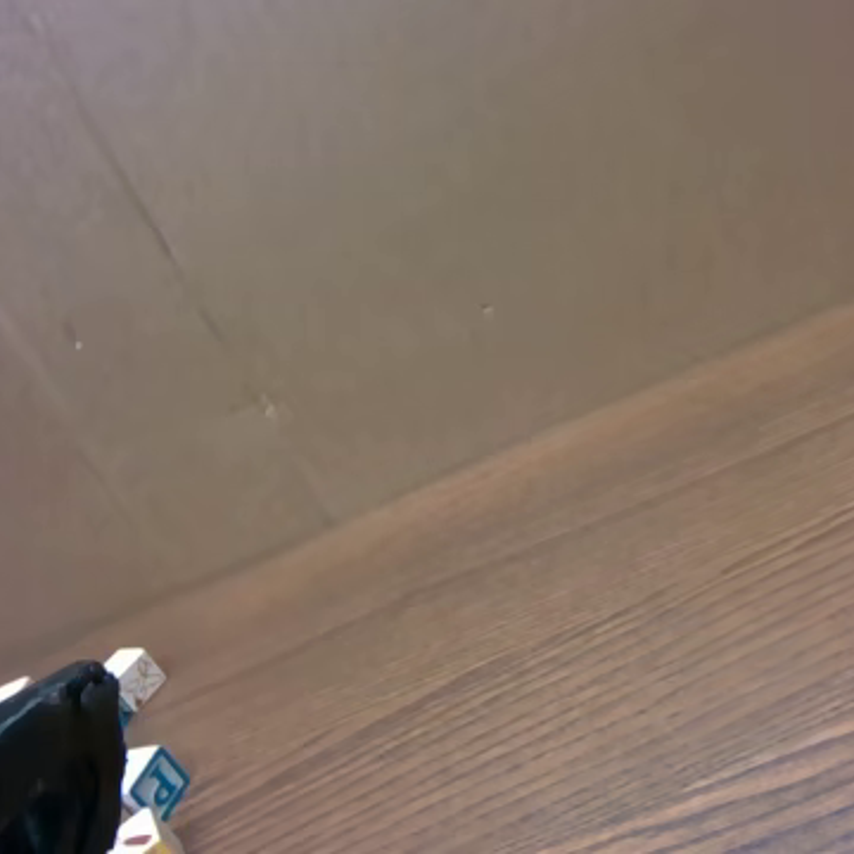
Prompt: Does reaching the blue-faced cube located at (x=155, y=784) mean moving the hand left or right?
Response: left

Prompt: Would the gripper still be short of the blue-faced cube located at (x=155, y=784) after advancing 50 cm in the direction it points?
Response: nope

